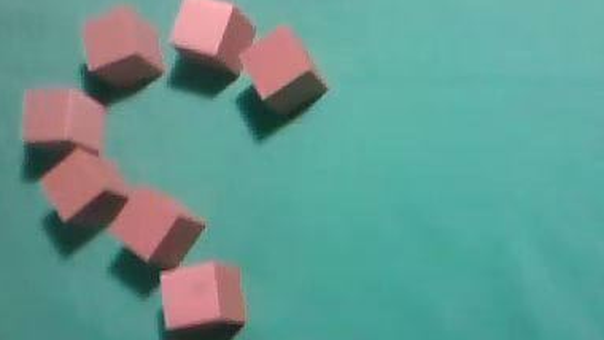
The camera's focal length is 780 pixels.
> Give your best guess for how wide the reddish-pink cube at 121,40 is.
That'd be about 3.9 cm.
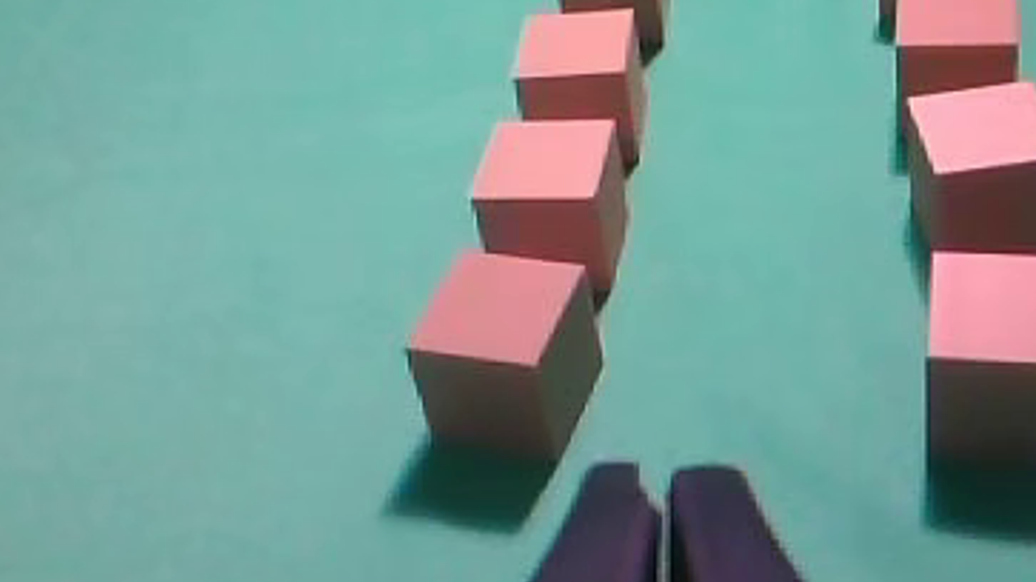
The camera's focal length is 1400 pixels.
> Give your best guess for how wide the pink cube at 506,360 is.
That'd be about 4.2 cm.
